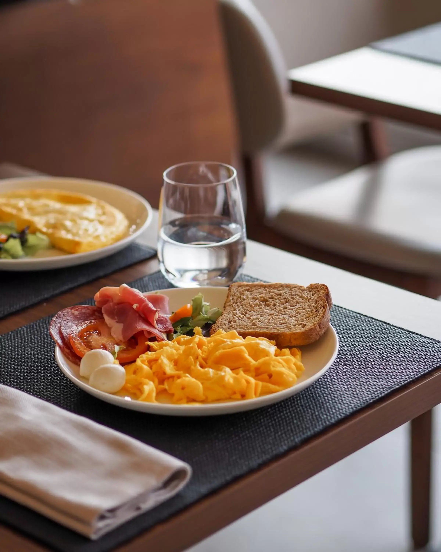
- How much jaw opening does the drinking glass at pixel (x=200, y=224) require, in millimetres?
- Something like 85 millimetres.
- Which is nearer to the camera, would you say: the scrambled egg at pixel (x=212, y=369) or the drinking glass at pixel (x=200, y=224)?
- The scrambled egg sits closer.
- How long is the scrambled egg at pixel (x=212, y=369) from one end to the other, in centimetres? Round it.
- It's 15 centimetres long.
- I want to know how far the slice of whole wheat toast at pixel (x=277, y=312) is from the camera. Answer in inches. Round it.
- About 45 inches from the camera.
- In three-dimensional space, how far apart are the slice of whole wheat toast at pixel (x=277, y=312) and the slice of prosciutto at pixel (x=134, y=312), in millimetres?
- That's roughly 142 millimetres.
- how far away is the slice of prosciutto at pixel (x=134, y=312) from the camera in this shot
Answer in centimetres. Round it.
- Looks like 109 centimetres.
